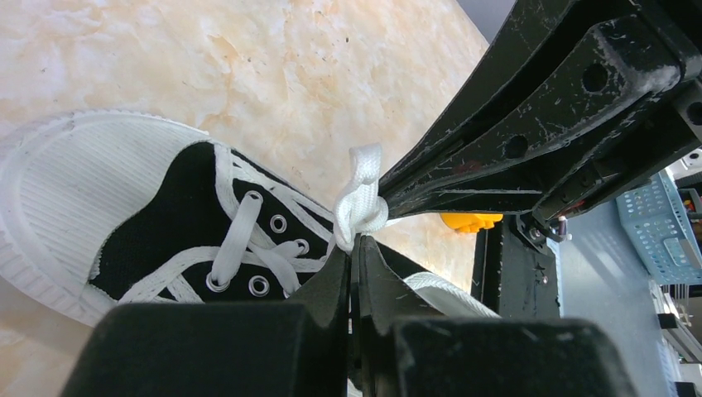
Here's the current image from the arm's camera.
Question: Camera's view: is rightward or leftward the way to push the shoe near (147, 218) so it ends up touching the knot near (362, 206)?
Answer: rightward

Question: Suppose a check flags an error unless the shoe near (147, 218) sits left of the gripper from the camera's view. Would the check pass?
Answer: yes

